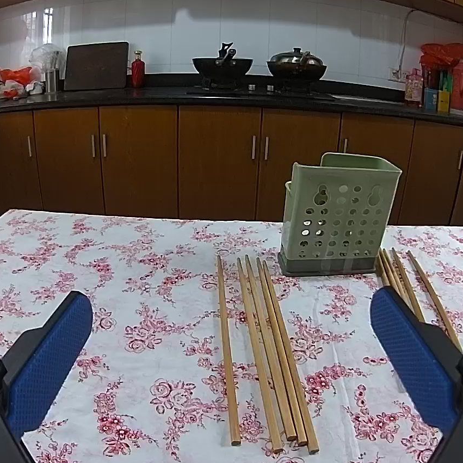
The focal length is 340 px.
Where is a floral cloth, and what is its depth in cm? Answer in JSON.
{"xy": [131, 442], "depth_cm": 18.5}
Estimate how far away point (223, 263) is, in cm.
43.3
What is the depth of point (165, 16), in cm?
182.9
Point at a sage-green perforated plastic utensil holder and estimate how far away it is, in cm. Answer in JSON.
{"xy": [340, 202], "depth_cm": 37.6}
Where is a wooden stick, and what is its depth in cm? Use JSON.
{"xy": [222, 292], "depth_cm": 36.9}
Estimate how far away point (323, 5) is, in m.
1.82
